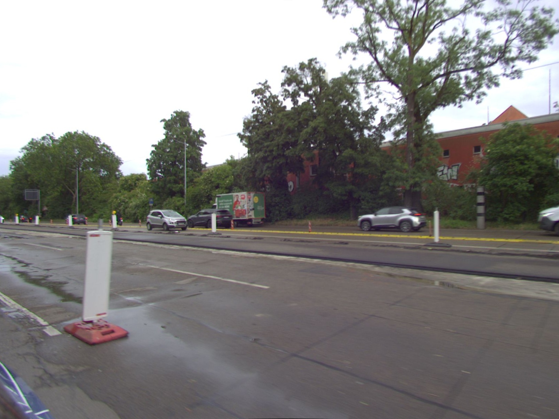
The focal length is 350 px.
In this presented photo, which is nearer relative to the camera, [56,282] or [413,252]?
[56,282]

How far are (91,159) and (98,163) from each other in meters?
5.66

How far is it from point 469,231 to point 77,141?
72.4 m

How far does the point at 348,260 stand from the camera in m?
10.2

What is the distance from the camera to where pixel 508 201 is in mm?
20997

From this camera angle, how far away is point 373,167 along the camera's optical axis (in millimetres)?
25075

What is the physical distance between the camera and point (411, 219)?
1971cm

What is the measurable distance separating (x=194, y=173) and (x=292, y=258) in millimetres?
37559

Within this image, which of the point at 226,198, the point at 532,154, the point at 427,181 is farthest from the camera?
the point at 226,198

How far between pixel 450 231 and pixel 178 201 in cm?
3177

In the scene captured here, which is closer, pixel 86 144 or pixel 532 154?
pixel 532 154

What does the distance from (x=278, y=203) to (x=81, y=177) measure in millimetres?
56805

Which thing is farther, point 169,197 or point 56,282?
point 169,197

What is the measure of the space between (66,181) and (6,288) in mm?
79270

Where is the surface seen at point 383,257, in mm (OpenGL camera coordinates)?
(3171, -1404, -10478)

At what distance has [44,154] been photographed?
66829 mm

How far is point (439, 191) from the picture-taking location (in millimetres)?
24786

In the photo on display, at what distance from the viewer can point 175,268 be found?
10067 mm

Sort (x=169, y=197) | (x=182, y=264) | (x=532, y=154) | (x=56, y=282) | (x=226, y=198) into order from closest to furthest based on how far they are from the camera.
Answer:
(x=56, y=282) → (x=182, y=264) → (x=532, y=154) → (x=226, y=198) → (x=169, y=197)

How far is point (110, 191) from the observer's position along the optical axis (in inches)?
2632

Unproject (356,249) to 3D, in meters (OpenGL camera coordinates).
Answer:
(2.71, -1.38, -12.18)

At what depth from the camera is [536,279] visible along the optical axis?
685cm

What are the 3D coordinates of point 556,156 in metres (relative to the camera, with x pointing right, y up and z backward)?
(16.14, 2.99, -19.81)
